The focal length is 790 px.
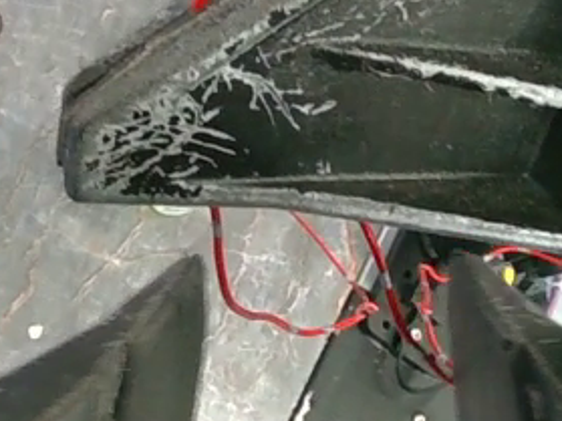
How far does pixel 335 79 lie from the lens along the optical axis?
0.107 metres

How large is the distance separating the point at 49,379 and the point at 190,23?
0.046 meters

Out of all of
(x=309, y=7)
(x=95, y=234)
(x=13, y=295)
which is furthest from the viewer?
(x=95, y=234)

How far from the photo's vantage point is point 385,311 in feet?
1.686

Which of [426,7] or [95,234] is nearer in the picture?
[426,7]

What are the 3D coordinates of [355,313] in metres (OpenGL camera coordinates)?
(0.049, -0.066, -0.509)

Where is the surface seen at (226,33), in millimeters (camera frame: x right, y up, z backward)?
(-7, 22, -98)

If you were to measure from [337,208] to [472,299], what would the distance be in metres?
0.025

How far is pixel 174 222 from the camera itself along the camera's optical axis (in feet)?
1.547

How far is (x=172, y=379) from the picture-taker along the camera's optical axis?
0.363ft

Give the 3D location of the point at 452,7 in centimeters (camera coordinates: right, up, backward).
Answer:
(2.4, 2.8, -10.7)

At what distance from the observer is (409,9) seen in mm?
105

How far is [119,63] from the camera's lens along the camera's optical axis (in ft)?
0.339

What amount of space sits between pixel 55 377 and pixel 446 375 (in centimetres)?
46.1

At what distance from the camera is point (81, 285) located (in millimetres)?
437

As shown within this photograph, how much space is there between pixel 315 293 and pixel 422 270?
7.9 centimetres

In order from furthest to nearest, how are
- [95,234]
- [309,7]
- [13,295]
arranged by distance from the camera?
[95,234] > [13,295] > [309,7]

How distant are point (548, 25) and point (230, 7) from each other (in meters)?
0.049

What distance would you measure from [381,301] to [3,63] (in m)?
0.270

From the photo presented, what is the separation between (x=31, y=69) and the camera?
456 mm

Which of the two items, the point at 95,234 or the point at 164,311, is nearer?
the point at 164,311

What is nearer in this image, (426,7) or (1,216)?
(426,7)

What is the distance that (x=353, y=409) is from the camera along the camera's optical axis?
1.606 ft
